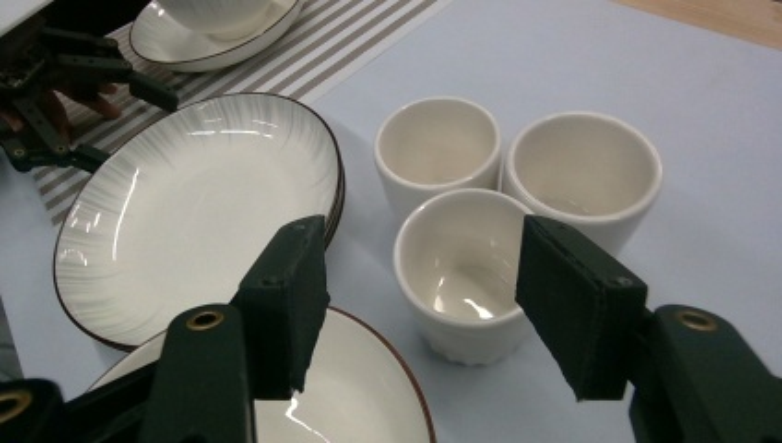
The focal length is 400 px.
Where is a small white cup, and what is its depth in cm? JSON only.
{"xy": [225, 19], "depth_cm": 35.0}
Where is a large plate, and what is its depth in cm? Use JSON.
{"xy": [229, 170], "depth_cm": 28.5}
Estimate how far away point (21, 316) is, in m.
0.27
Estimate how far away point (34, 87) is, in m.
0.29
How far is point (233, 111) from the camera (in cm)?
29.1
